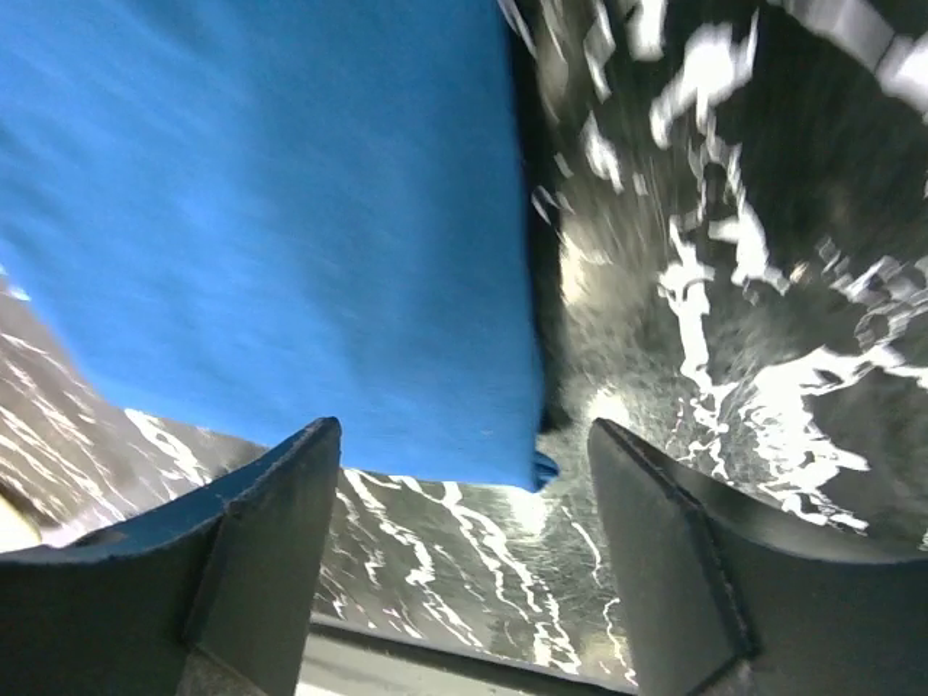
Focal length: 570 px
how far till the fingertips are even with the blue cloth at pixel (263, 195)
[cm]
4.6 centimetres
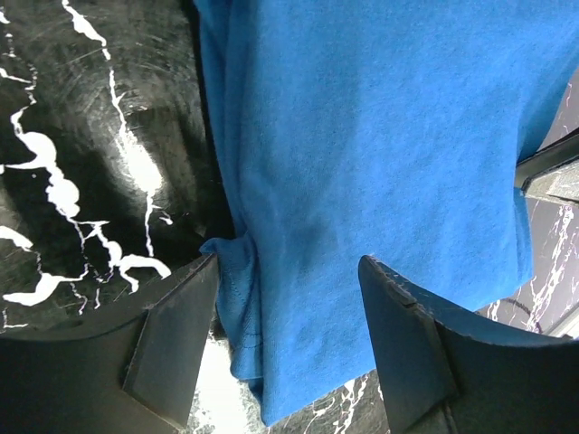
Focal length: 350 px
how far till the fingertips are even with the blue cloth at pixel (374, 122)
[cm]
4.4 centimetres
